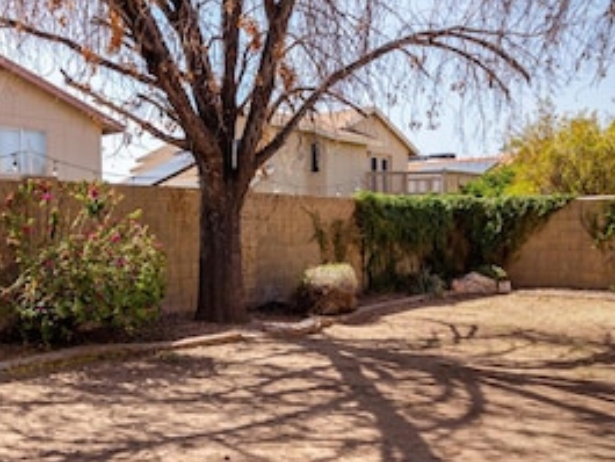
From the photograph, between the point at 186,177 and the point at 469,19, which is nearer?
the point at 469,19

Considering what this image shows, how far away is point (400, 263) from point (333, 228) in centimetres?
249

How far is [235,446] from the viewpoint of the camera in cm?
489

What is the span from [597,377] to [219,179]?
471 cm

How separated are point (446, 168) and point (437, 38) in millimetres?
28652

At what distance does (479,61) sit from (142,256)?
4846 mm

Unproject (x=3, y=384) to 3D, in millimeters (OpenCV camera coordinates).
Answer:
(-2694, 1356, 6434)

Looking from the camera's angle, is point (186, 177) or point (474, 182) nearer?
point (186, 177)

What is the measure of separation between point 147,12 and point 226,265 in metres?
3.83

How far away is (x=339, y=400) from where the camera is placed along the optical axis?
20.9 feet

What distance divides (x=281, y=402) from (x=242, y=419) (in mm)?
652

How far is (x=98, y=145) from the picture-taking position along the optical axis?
1660 cm

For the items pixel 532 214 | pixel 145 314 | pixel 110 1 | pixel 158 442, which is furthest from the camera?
pixel 532 214

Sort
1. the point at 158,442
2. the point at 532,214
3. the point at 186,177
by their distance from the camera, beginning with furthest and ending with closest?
the point at 186,177 → the point at 532,214 → the point at 158,442

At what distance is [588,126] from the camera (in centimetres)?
2273

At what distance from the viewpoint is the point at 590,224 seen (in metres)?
17.0

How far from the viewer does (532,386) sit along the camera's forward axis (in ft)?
23.8

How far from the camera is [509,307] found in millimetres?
14088

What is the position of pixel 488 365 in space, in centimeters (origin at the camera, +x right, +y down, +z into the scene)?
(184, 139, 831)

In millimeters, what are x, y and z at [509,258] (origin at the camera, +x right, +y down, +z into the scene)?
(4428, 589, 17774)

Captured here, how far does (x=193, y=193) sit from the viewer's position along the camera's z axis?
10650 millimetres

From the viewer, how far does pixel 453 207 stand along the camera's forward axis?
17.6 metres

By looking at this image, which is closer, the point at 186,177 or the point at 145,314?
the point at 145,314
